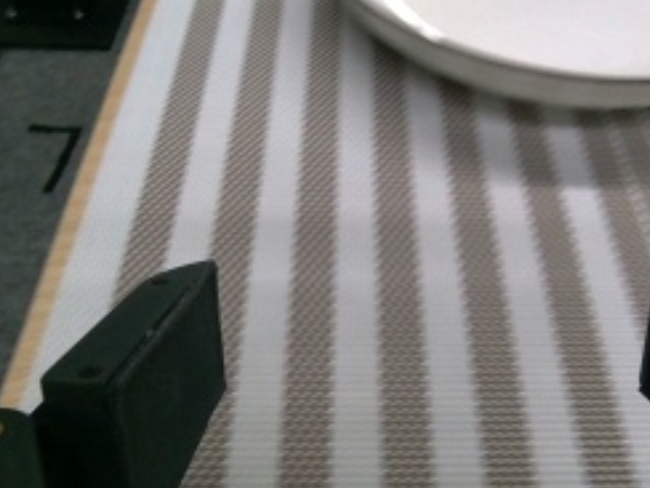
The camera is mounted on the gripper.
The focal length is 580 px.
- estimated depth of the spot at [544, 73]: 154 millimetres
- estimated depth of the spot at [603, 158]: 178 millimetres
- estimated depth of the spot at [313, 198]: 171 millimetres
- estimated depth of the spot at [3, 110]: 1171 millimetres
- estimated depth of the spot at [307, 486]: 123 millimetres
- estimated depth of the spot at [515, 361]: 138 millimetres
